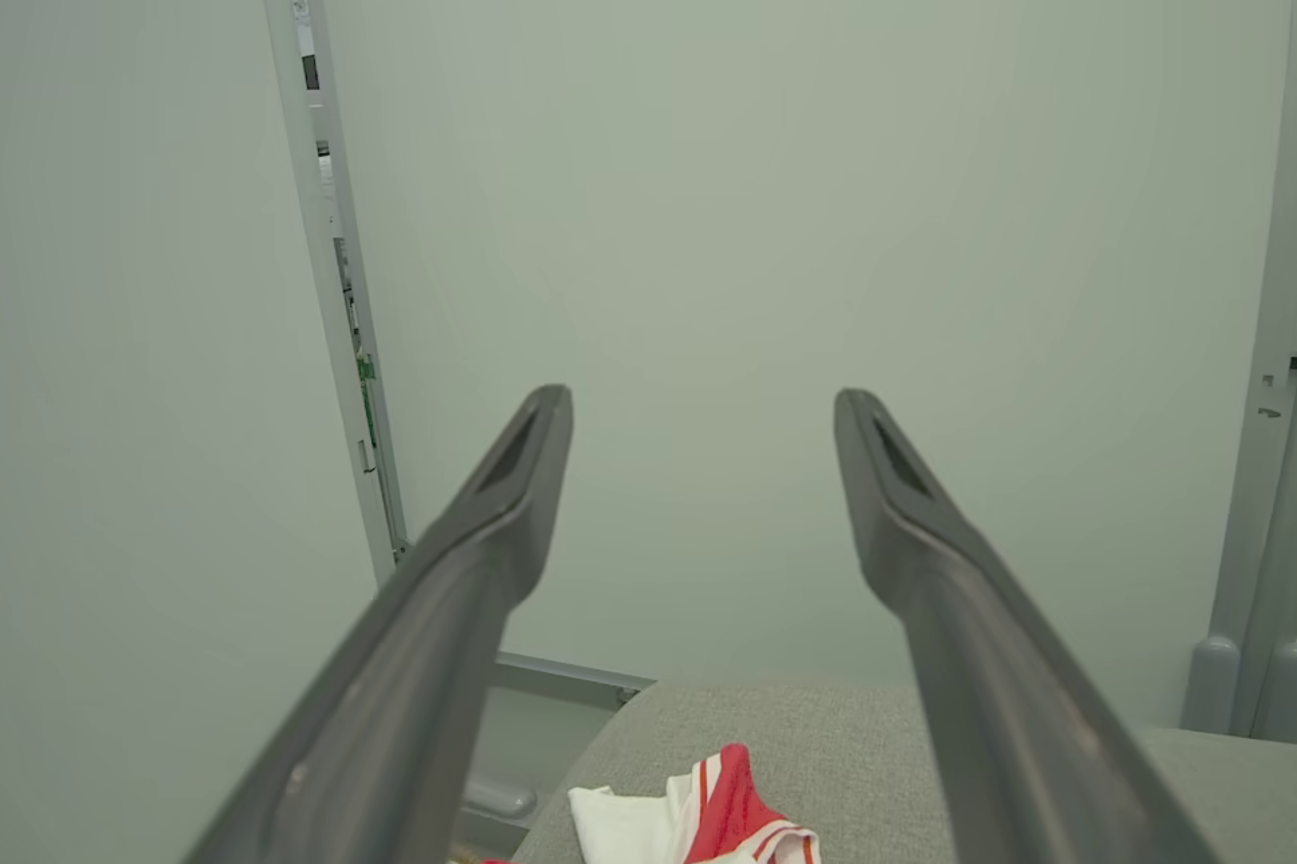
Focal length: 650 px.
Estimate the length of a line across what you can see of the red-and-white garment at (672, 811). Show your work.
True size ~ 10.1 cm
Edges: (572, 811), (774, 811)
Size in the image = 774 - 572 = 202 px
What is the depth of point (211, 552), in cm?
51.8
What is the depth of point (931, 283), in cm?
62.3
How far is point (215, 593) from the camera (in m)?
0.522
